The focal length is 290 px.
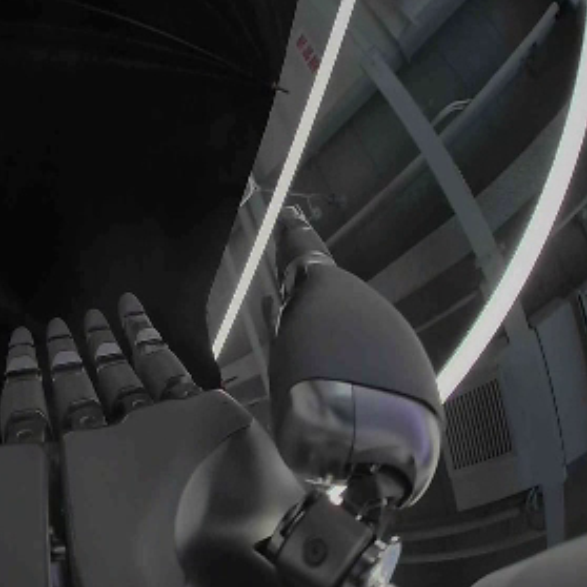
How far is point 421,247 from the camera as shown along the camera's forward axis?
7.415ft

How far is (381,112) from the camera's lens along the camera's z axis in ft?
7.205

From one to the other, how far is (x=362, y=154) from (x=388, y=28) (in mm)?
870

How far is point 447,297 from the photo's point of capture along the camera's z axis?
2.289 metres

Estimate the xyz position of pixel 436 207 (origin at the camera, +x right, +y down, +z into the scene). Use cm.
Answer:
(114.8, -48.2, 212.8)

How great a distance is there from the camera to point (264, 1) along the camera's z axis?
0.837 m

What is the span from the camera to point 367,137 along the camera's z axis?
232.0cm

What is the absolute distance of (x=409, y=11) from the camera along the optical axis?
163.6 centimetres

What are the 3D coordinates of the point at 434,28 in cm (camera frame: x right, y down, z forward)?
(121.8, -150.0, 172.9)

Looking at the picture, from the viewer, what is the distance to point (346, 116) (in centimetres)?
232.7

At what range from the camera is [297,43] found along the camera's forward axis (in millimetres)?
2285

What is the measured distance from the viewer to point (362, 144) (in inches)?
92.93

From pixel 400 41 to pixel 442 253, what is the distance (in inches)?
51.40

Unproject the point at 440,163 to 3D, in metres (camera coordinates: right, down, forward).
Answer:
(0.941, -0.582, 1.617)
